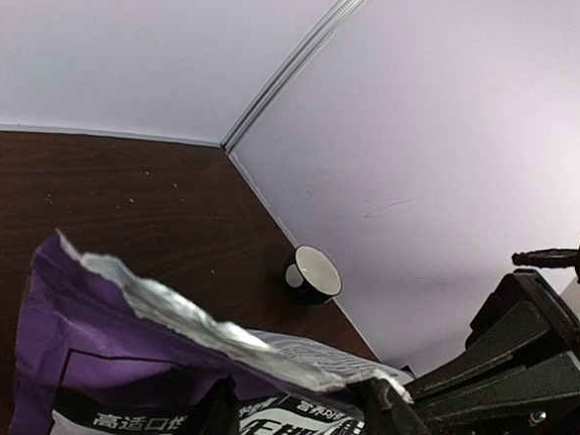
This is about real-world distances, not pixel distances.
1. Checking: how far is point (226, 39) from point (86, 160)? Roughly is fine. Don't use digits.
thirty-five centimetres
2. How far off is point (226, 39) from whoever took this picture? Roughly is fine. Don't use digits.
fifty-nine centimetres
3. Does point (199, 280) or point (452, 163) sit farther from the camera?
point (452, 163)
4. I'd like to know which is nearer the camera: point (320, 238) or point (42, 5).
point (42, 5)
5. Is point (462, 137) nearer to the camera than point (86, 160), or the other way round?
point (86, 160)
